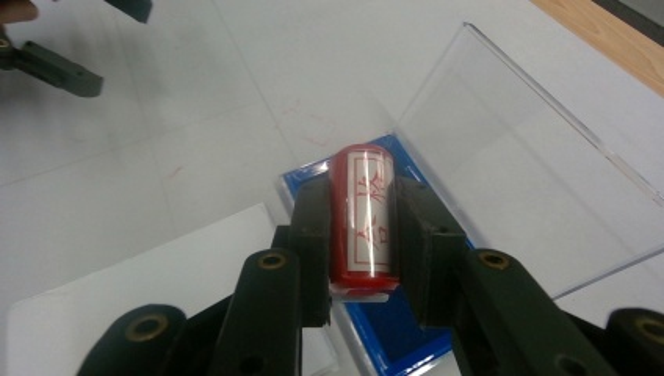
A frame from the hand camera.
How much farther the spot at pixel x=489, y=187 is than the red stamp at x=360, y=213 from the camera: 0.144 meters.
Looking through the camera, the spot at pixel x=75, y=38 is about 0.309 meters away.
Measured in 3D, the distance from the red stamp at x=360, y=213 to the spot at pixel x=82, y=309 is 0.188 meters.
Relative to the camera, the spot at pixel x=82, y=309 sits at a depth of 0.189 meters.
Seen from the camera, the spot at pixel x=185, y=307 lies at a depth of 0.190 meters.
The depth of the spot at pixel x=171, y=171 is 0.240 meters.
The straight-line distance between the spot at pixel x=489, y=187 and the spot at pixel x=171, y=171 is 0.222 meters.
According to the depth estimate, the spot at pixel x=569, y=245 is 0.215 meters from the camera.
